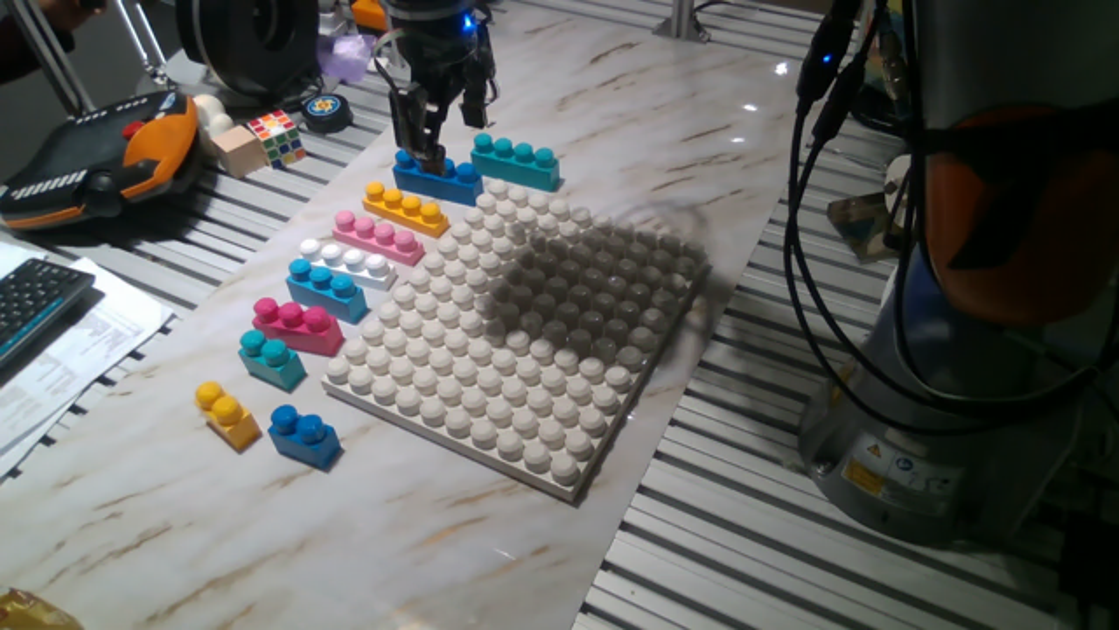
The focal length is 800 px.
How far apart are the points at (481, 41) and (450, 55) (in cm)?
8.9
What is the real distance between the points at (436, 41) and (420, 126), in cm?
7.8
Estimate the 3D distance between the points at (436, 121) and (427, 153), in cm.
3.3
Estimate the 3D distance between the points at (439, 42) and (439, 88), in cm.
5.3
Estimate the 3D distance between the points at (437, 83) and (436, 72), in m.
0.01
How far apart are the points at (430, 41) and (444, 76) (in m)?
0.05
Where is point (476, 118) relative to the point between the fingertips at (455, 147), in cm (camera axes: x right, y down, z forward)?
2.0, -3.5, 1.8
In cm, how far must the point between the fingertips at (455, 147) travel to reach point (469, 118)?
4.5
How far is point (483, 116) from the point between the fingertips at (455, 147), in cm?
4.7
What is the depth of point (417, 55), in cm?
71.4
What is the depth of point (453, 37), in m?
0.70
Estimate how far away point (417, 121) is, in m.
0.73
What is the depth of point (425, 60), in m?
0.71
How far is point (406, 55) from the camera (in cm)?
72.1
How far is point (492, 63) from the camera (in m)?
0.82
